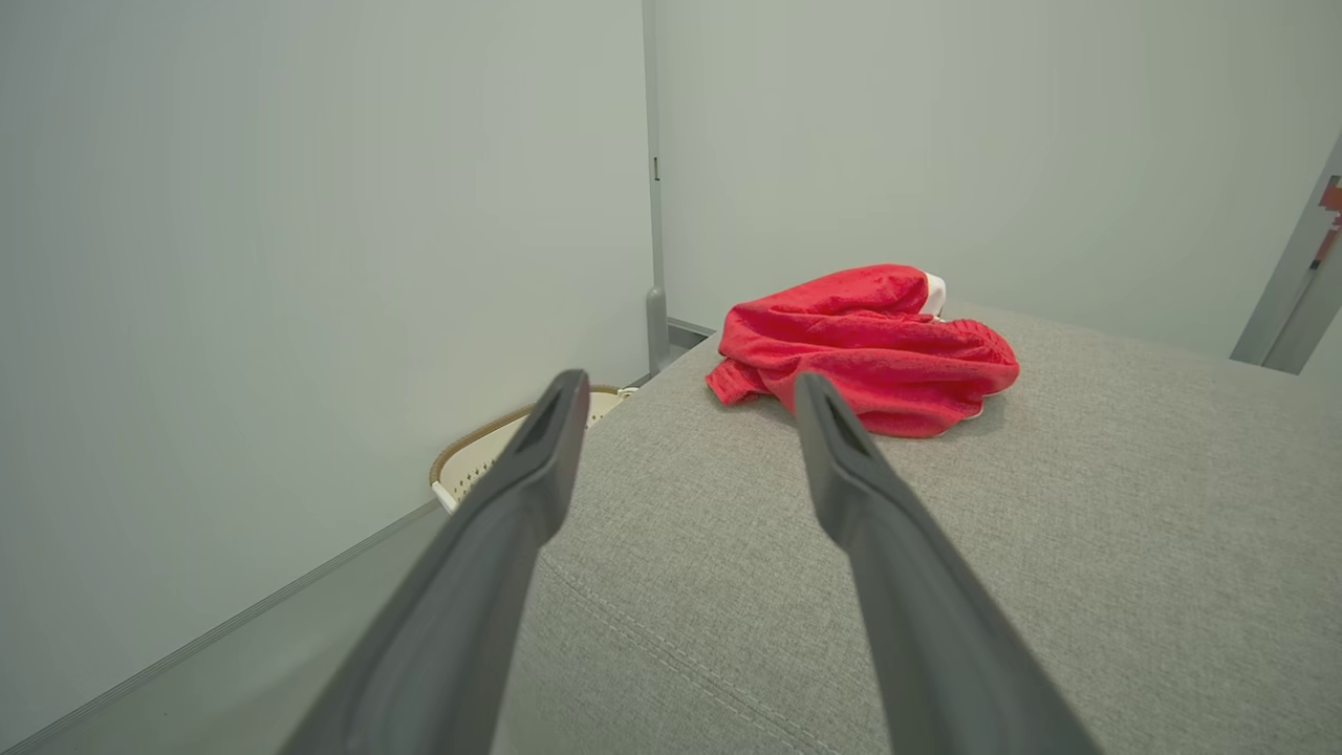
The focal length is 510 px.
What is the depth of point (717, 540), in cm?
28.1
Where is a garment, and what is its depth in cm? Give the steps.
Pixel: (864, 347)
Opposite edges: (727, 317), (1018, 374)
Apparent size = sqrt((1018 - 727)^2 + (374 - 317)^2) = 297 px
True size ≈ 19.9 cm
Depth = focal length * true size / apparent size = 510 * 19.9 / 297 = 34.2 cm
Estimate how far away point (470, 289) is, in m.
0.645
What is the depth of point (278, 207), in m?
0.467
